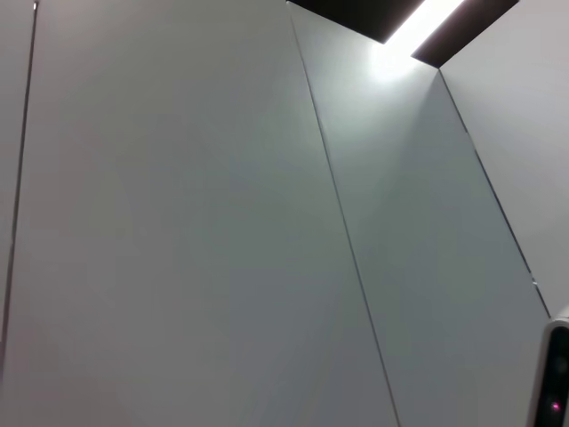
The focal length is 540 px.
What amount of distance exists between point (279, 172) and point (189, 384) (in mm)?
299

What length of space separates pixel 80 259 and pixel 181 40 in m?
0.360

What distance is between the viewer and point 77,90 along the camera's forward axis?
0.592 m

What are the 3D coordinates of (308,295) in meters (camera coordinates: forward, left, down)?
(0.602, -0.033, 0.089)

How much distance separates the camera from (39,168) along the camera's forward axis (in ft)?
1.710

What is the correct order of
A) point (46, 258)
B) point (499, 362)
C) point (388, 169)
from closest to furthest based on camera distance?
point (46, 258) < point (499, 362) < point (388, 169)

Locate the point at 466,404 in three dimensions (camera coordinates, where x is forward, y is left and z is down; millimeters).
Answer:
(632, -217, 218)

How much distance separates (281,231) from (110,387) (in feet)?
0.859

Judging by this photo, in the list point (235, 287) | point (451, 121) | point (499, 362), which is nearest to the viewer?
point (235, 287)

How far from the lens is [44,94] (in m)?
0.568

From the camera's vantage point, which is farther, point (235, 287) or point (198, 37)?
point (198, 37)

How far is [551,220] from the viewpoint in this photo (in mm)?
843

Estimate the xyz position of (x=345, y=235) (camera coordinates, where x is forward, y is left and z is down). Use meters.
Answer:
(0.683, -0.084, 0.025)

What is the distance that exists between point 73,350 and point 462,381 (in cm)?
44.4

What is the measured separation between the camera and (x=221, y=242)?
582 mm

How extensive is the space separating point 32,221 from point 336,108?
482mm

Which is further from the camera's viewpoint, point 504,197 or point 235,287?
point 504,197

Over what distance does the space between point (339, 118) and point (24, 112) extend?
0.436m

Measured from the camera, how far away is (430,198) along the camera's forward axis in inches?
32.19

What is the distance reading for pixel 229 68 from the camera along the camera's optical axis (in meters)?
0.743

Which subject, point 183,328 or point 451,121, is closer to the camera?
point 183,328

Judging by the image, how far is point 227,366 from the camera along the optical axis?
0.509 metres

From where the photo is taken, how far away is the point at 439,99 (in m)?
1.005
